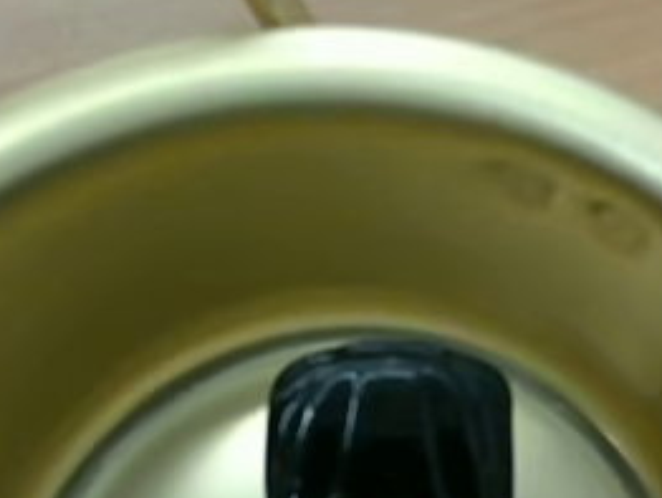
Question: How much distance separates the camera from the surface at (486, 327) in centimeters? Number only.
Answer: 17.8

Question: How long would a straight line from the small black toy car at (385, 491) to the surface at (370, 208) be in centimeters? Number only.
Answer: 6.3

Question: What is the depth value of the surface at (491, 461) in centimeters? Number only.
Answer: 10.5

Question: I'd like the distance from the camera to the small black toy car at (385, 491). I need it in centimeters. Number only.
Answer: 10.3

